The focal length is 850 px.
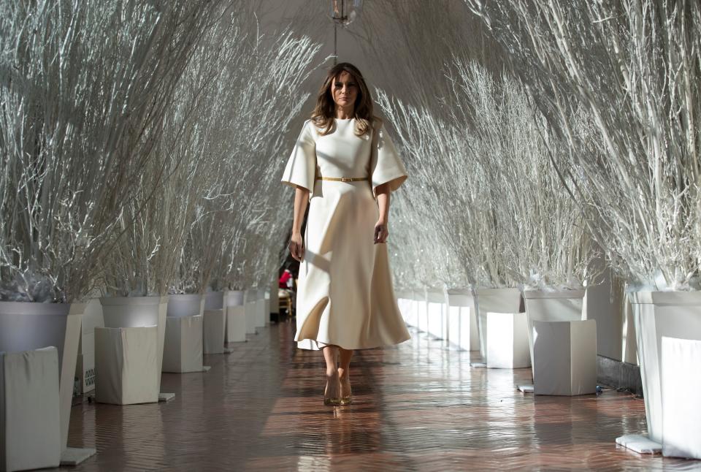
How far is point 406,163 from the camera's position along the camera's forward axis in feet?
25.5

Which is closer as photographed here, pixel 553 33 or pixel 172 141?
pixel 553 33

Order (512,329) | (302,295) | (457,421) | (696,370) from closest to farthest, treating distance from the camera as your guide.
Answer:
(696,370), (457,421), (302,295), (512,329)

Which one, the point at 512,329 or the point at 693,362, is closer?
the point at 693,362

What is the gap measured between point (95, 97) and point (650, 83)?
1.78 metres

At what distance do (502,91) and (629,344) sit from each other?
1600 millimetres

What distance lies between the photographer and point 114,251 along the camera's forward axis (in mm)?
4527

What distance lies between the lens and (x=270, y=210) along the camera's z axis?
34.5 feet

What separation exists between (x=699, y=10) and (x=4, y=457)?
8.05ft

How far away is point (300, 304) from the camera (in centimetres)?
405

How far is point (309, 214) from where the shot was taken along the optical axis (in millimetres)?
4113

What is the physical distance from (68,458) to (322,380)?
258 cm

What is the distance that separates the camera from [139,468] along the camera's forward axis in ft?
8.43

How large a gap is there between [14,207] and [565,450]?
6.34 ft

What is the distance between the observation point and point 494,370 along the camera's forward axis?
18.4 feet

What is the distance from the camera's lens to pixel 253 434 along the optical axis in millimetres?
3170

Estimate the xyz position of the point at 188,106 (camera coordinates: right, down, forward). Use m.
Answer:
(-0.94, -0.76, 4.97)

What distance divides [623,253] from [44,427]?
75.9 inches

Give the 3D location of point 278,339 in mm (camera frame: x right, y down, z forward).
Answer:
(-830, 1192, 9828)

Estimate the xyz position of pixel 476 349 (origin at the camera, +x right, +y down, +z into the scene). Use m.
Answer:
(1.11, 1.00, 7.52)

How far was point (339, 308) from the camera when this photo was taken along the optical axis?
3975 millimetres

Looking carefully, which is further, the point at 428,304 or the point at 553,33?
the point at 428,304

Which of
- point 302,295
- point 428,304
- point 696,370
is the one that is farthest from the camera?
point 428,304
